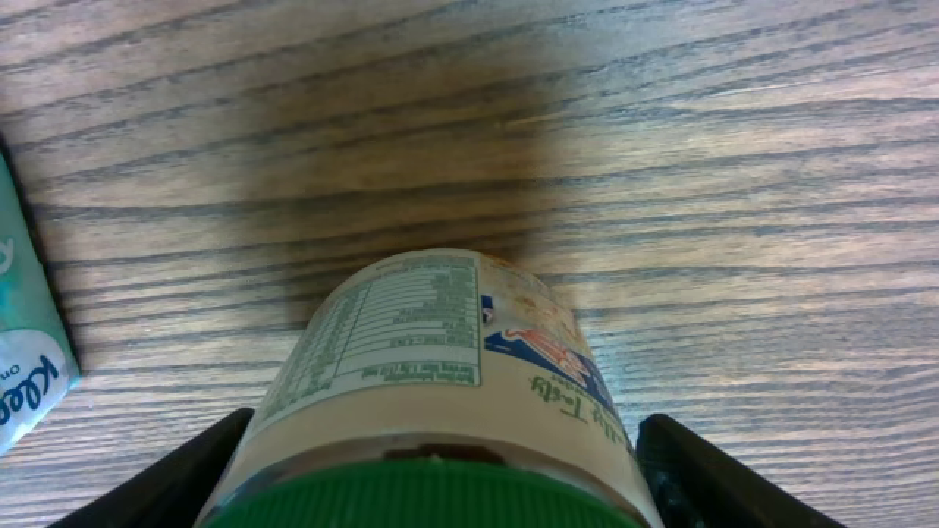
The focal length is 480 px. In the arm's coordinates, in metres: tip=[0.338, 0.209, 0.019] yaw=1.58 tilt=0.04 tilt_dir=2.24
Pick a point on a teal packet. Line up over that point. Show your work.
Teal packet: pixel (37, 358)
Where the gripper would land: (462, 364)
Error right in the image ≈ -0.092 m
Error up in the image ≈ 0.010 m
Image right, in the arm's axes = (cos(yaw), sin(yaw)) = (cos(1.58), sin(1.58)) = (-0.009, 1.000)
Image up, in the arm's axes = (-sin(yaw), cos(yaw)) = (-1.000, -0.009)
Move = error right × image right + error up × image up = -0.092 × (-0.009, 1.000) + 0.010 × (-1.000, -0.009) = (-0.009, -0.092) m
New position = tip + move = (0.338, 0.209) + (-0.009, -0.092) = (0.329, 0.117) m
Length of the move = √((-0.009)² + (-0.092)²) = 0.092 m
Lined up to begin with (within 0.02 m)? 0.092 ≥ 0.02, so no
